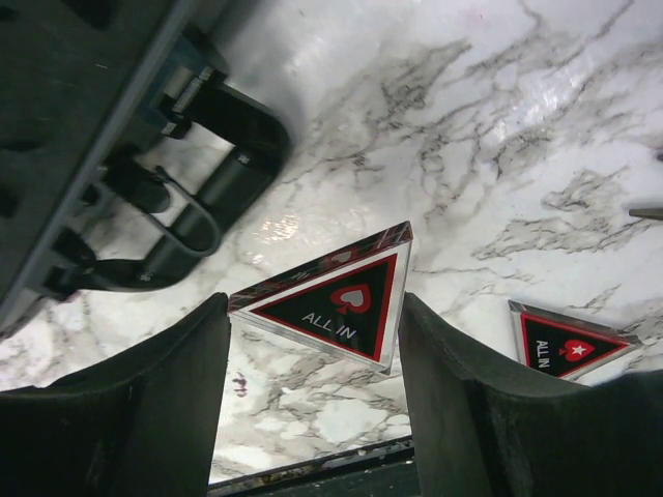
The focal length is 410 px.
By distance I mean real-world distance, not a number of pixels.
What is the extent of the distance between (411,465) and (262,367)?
8.26 inches

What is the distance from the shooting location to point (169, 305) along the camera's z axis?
0.265 metres

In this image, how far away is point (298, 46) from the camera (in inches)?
6.91

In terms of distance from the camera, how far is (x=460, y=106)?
177 mm

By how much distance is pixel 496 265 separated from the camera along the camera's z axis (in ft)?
0.692

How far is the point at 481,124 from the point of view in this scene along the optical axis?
0.586ft

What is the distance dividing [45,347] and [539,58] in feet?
1.218

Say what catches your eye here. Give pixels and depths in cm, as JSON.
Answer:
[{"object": "case handle", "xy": [198, 198], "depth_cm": 19.4}]

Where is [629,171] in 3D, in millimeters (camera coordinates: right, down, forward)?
(131, -35, 178)

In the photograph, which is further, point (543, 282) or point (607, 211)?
point (543, 282)

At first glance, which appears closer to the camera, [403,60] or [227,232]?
[403,60]

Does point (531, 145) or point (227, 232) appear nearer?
point (531, 145)

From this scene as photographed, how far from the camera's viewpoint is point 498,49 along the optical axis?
0.164 meters

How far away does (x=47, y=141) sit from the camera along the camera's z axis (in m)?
0.177

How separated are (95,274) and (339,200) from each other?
13.1cm

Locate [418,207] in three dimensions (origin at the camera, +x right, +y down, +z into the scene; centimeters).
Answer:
(4.2, -2.2, 20.3)

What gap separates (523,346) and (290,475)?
231 mm

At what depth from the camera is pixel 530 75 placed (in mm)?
166
